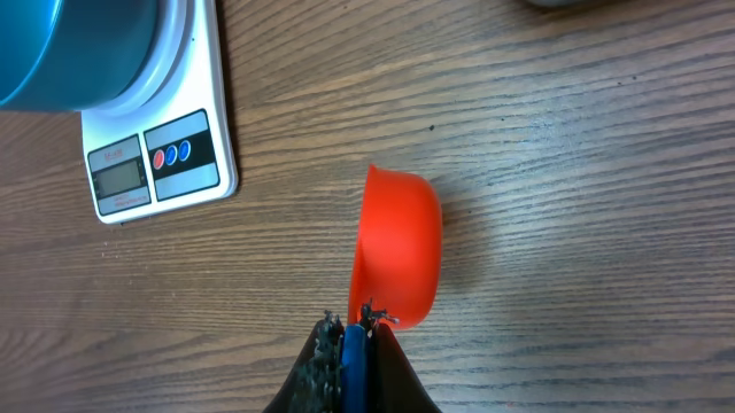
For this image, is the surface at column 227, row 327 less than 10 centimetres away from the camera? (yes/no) No.
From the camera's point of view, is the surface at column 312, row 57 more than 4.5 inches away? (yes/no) Yes.
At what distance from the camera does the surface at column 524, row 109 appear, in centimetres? 19.3 centimetres.
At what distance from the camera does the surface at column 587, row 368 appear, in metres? 0.178 metres.
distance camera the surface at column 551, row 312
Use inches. 7.3 inches.
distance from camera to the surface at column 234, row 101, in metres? 0.276 metres.
